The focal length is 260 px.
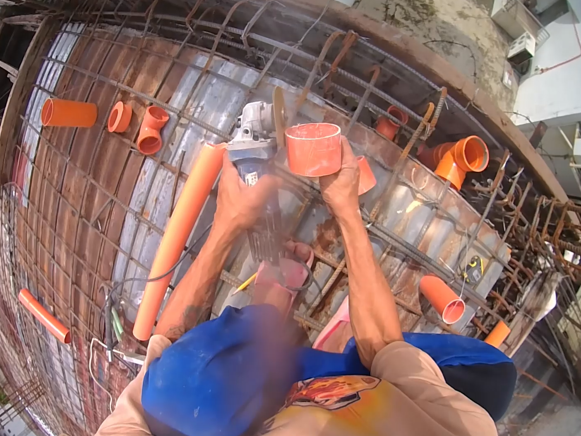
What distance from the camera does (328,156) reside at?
34.4cm

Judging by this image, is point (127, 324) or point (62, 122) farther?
point (127, 324)

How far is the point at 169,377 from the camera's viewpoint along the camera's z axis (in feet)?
0.522

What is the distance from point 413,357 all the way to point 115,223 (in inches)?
32.48

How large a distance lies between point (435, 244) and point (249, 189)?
48.6 cm

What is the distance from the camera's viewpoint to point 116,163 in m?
0.638

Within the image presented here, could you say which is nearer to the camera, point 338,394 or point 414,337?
point 338,394

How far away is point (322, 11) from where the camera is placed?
17.89 inches

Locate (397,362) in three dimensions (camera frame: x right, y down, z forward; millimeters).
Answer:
(141, 183, 269)

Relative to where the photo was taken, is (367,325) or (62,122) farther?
(62,122)

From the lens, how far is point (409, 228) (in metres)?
0.580

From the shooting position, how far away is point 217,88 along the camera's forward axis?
22.22 inches

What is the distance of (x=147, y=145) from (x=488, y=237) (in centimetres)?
97.4

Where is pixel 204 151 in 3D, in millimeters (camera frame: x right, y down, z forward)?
(-174, -135, 488)

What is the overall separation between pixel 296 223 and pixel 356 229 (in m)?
0.231

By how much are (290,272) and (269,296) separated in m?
0.070

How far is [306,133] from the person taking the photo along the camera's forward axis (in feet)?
1.282

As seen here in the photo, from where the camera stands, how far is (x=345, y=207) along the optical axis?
1.239ft

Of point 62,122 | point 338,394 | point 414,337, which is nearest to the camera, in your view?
point 338,394

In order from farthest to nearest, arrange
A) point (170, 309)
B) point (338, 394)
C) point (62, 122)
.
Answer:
1. point (62, 122)
2. point (170, 309)
3. point (338, 394)

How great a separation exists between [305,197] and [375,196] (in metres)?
0.161

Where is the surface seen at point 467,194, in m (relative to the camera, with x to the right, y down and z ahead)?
(0.615, -0.082, 0.722)

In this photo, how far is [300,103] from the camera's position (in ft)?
1.685
